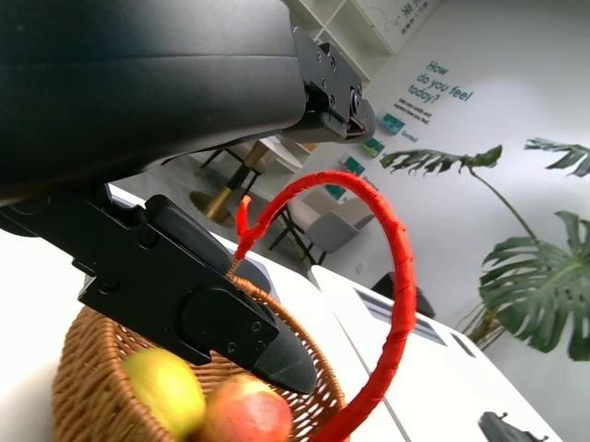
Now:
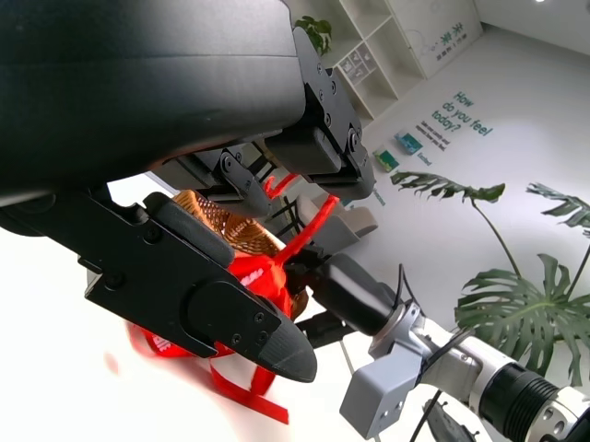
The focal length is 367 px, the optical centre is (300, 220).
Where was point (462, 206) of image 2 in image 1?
[459, 178]
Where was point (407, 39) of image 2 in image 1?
[368, 18]
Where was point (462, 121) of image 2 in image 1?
[440, 90]
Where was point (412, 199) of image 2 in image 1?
[407, 179]
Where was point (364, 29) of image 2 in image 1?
[322, 15]
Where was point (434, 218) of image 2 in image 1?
[432, 195]
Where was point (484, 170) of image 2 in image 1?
[473, 136]
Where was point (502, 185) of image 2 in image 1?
[499, 147]
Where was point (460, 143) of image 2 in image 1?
[442, 113]
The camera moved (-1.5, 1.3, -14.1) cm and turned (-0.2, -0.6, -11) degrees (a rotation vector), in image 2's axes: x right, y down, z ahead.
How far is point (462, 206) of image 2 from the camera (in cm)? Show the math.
In image 1: (459, 178)
Lens distortion: small
Corrected for the turn = (459, 178) rotated by (0.2, 0.6, 11) degrees = (469, 208)
Disparity in x = 469 − 462 = 7 px, too small to triangulate
Estimated depth ≈ 302.3 cm
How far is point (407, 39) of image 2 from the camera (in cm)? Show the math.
In image 1: (368, 18)
Lens distortion: small
Corrected for the turn = (368, 18) rotated by (0.2, 0.6, 11) degrees = (410, 33)
Disparity in y = 33 − 39 = -6 px, too small to triangulate
Estimated depth ≈ 367.8 cm
